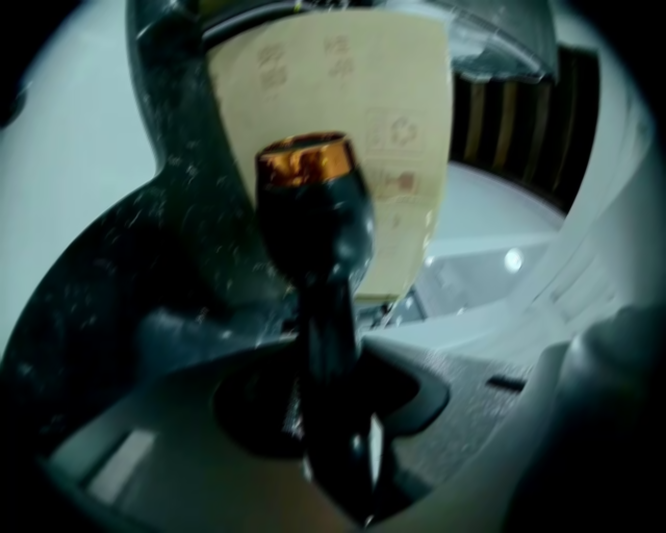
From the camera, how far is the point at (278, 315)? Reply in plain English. The distance from the camera to the point at (278, 315) is 11.0 in.
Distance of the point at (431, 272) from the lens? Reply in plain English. The camera sees the point at (431, 272) at a depth of 129.8 in.
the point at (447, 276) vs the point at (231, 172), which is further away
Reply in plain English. In terms of distance to the camera, between the point at (447, 276) and the point at (231, 172) the larger belongs to the point at (447, 276).
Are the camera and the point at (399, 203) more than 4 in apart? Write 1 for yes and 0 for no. 1
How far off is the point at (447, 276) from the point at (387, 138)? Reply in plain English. Between the point at (387, 138) and the point at (447, 276), the distance is 147.9 in.
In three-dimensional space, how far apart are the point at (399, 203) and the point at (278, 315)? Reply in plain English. The distance of the point at (399, 203) from the point at (278, 315) is about 11.0 in.
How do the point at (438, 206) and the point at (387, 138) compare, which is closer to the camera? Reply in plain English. Depth-wise, of the point at (438, 206) and the point at (387, 138), the nearer is the point at (387, 138).
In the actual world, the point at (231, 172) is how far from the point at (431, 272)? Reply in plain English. The point at (231, 172) and the point at (431, 272) are 156.1 in apart.
